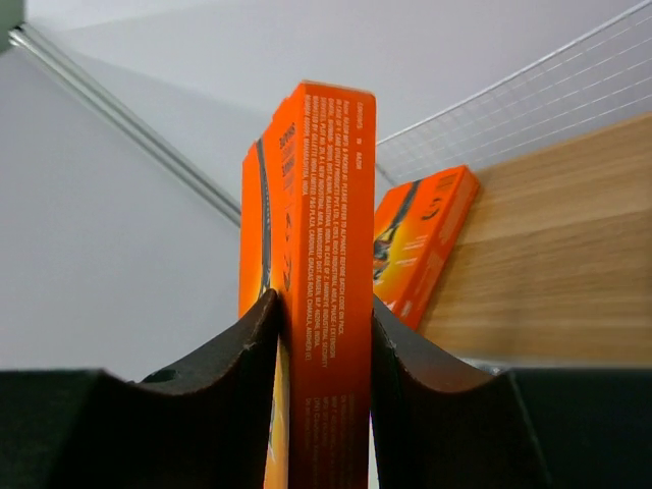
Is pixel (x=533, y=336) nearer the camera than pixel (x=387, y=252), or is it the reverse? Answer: pixel (x=533, y=336)
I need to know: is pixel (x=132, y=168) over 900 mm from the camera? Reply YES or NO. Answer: NO
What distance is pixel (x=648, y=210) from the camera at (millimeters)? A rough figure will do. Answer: about 218 mm
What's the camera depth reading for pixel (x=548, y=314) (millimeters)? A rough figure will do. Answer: about 221 mm
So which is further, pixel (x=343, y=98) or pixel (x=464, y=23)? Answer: pixel (x=464, y=23)
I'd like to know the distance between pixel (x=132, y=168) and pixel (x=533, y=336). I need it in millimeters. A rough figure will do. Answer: about 707 mm
